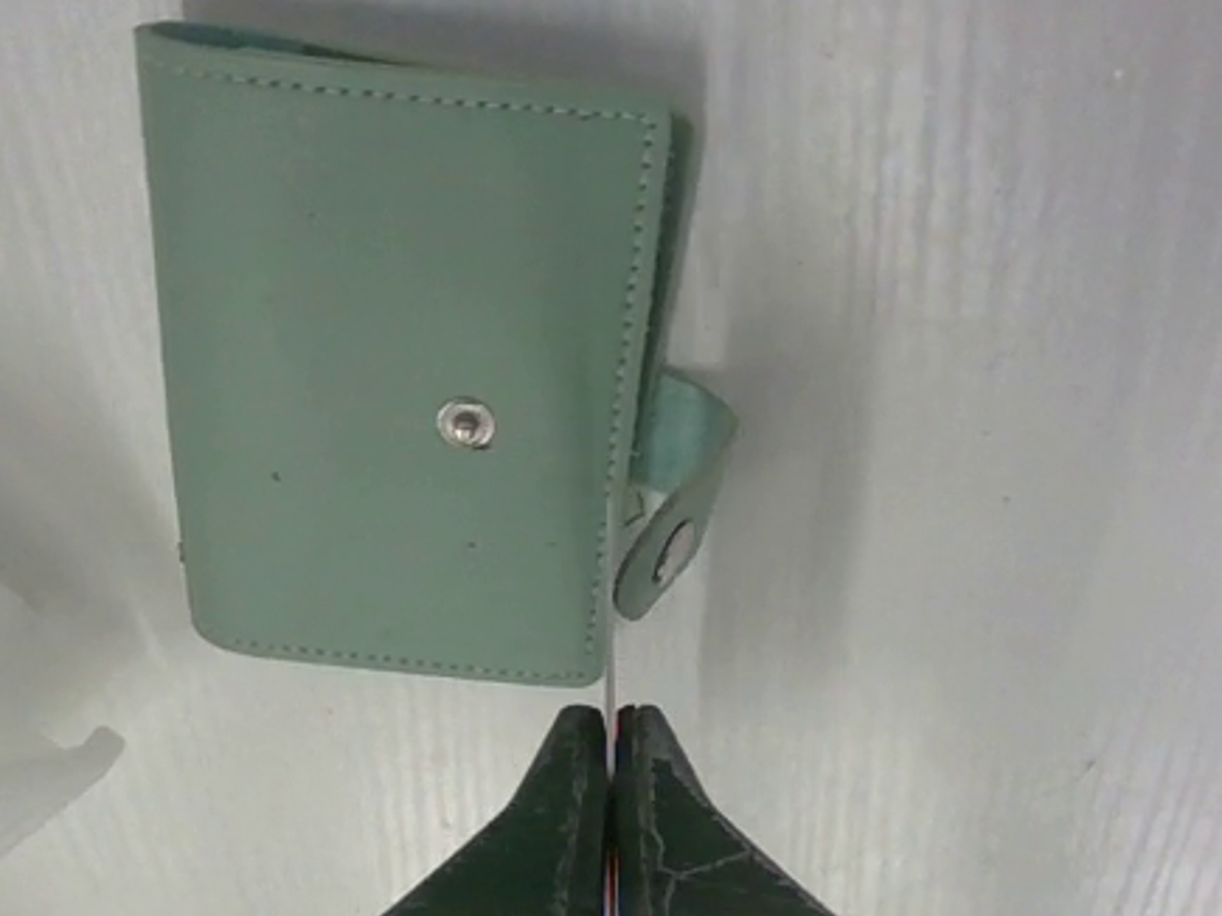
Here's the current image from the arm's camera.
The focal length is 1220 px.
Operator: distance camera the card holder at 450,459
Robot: around 19.6 centimetres
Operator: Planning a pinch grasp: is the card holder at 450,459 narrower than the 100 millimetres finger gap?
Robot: yes
